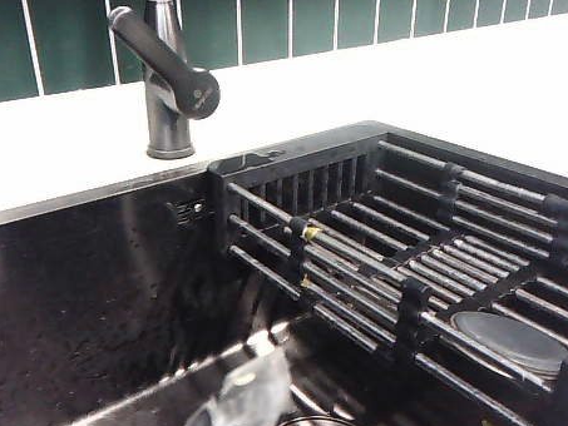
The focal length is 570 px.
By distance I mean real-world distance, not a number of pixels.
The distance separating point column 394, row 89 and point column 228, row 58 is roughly 26 cm.
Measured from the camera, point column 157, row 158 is 55 cm away.
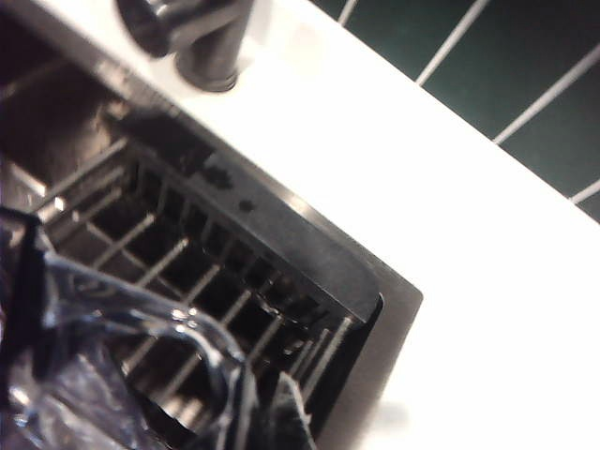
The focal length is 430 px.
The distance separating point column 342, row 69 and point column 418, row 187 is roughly 12 cm.
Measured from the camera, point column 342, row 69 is 35 cm away.
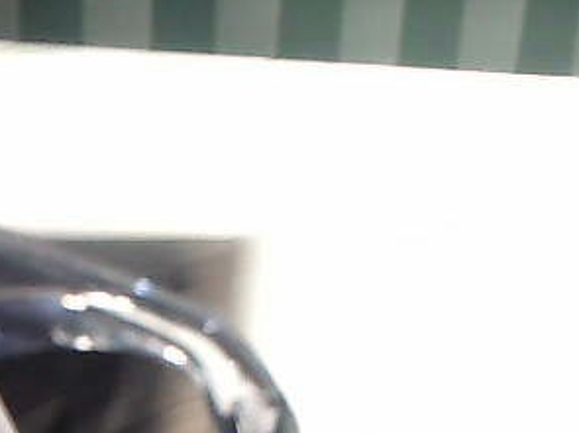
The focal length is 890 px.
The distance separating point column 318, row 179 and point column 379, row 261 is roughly 10 cm.
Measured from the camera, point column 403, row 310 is 43 cm away.
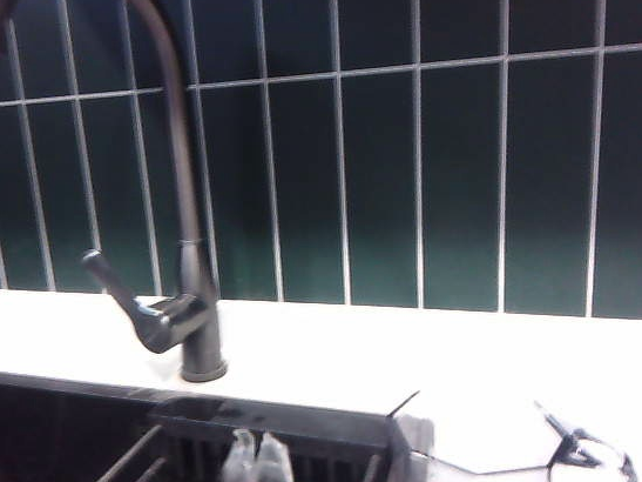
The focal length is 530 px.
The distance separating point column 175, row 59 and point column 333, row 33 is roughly 16 cm.
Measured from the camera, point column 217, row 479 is 46 cm away.
